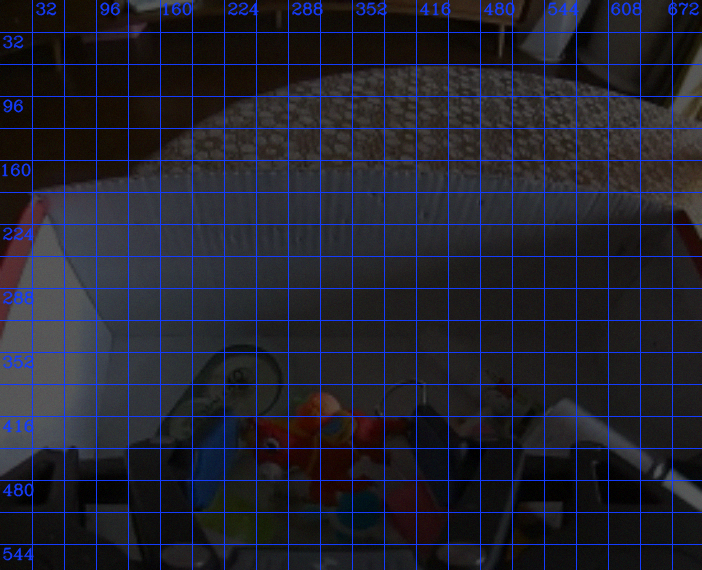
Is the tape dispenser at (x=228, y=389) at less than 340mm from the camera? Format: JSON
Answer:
{"value": true}
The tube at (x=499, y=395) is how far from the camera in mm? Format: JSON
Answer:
{"value_mm": 217}
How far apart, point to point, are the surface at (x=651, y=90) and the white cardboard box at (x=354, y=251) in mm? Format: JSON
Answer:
{"value_mm": 1883}
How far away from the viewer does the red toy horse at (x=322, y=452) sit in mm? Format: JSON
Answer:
{"value_mm": 143}
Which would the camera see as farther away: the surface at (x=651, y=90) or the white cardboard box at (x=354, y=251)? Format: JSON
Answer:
{"value": "surface at (x=651, y=90)"}
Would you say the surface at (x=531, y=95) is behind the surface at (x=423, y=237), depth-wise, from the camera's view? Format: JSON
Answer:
{"value": true}
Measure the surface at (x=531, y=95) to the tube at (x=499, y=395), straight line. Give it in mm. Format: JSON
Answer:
{"value_mm": 341}
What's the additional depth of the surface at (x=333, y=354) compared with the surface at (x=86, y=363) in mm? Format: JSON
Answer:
{"value_mm": 44}
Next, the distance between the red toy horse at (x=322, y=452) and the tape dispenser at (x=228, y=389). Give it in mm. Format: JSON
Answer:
{"value_mm": 76}
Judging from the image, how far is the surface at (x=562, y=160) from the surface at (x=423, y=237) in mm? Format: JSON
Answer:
{"value_mm": 250}
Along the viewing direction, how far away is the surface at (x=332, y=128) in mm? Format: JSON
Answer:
{"value_mm": 354}
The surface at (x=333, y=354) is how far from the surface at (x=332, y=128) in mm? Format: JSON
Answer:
{"value_mm": 197}
